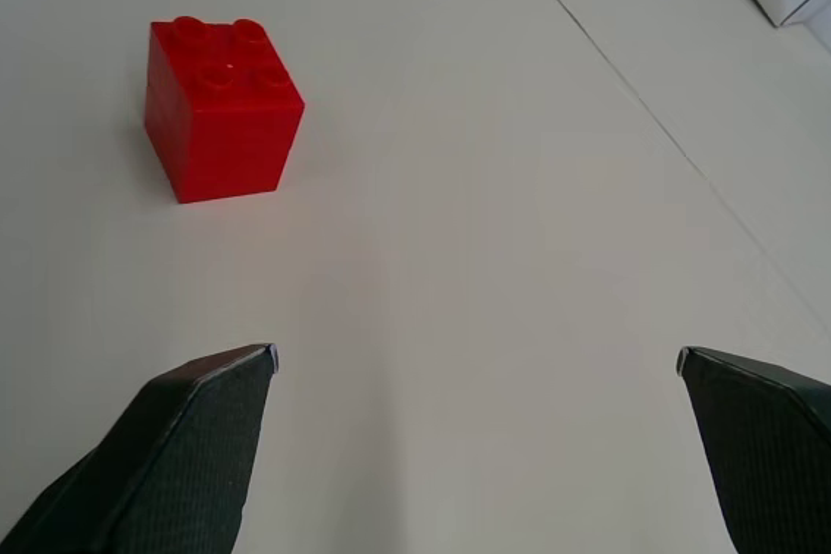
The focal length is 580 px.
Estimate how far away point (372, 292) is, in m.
0.181
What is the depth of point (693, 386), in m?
0.096
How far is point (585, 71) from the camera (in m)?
0.324
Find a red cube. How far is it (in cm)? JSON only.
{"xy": [220, 107], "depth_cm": 14.5}
